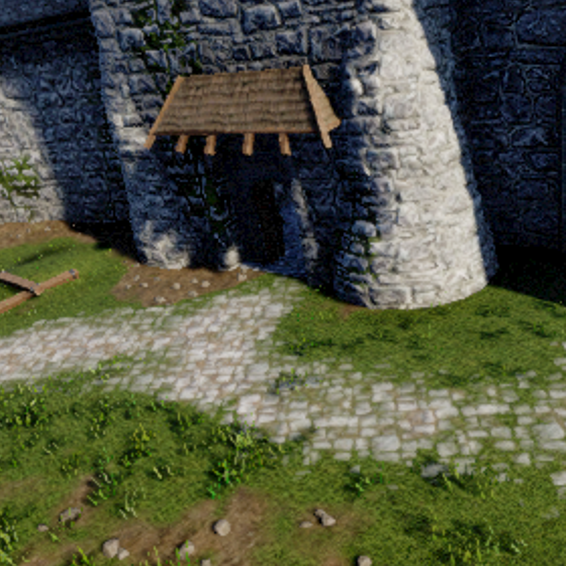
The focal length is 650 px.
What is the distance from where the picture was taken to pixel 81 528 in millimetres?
11253

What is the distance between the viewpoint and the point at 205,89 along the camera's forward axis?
16.8 m

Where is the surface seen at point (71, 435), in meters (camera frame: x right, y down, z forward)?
(-4.44, 3.19, 13.72)

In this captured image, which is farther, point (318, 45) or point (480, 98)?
point (480, 98)

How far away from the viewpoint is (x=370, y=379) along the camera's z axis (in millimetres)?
13465

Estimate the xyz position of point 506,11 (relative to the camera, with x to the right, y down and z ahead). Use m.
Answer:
(5.22, -6.38, 14.94)

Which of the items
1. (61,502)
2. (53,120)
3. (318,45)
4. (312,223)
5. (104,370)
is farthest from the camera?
(53,120)

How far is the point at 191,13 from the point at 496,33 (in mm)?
7557

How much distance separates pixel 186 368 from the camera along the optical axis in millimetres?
15199

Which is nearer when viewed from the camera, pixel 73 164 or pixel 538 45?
pixel 538 45

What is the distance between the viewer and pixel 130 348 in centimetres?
1658

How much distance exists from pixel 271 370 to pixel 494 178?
7.95 metres

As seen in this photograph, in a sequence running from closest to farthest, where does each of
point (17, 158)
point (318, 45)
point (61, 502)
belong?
point (61, 502)
point (318, 45)
point (17, 158)

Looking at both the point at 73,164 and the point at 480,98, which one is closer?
the point at 480,98

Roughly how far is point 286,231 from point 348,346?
7831 mm

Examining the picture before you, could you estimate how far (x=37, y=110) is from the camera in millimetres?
23821

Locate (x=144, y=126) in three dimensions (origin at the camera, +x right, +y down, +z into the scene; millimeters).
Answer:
(-4160, -4742, 19348)

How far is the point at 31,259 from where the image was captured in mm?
23641

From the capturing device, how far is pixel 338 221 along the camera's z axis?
16.5m

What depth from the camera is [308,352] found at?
583 inches

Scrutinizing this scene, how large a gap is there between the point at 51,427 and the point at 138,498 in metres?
3.55

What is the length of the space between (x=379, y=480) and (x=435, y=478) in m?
0.93

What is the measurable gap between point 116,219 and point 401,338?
1430cm
